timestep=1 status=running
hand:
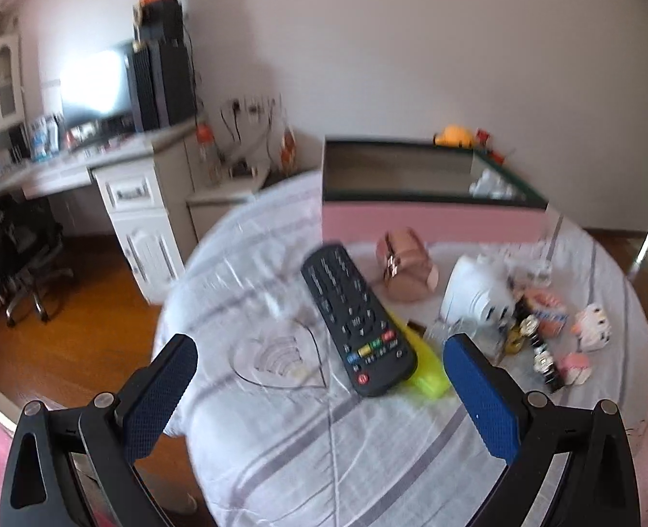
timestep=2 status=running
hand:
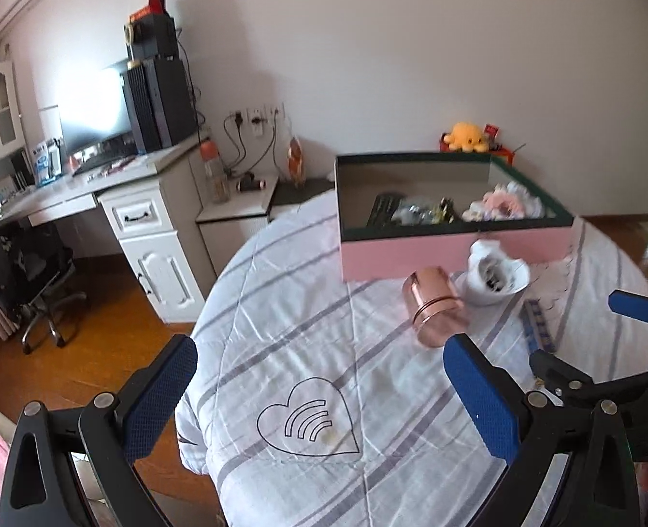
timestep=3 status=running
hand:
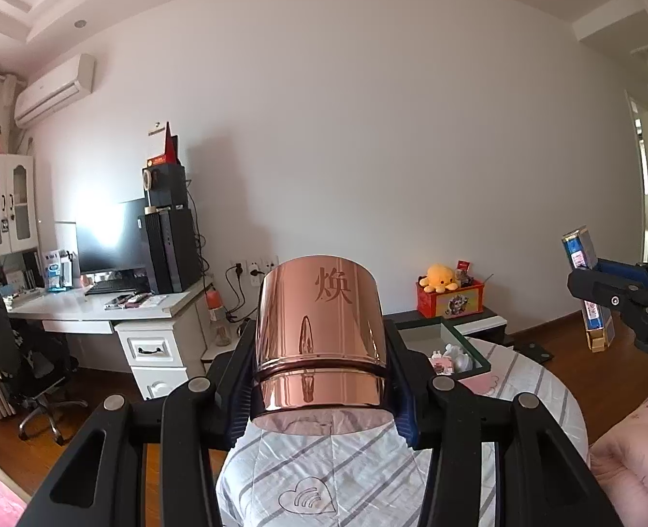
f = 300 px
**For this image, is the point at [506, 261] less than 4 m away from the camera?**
yes

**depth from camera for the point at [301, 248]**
~1.521 m

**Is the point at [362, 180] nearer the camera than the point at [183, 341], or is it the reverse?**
the point at [183, 341]

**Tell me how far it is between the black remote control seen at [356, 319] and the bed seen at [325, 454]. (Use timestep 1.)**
~0.094 m

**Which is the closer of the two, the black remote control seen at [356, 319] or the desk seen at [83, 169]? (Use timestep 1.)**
the black remote control

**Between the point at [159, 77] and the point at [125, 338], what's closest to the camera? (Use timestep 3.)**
the point at [125, 338]

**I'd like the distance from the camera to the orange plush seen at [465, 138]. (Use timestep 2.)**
~1.092 m

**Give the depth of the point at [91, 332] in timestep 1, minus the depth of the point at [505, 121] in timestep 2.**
-0.158 m

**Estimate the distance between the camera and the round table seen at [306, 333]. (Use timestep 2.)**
~0.242 m

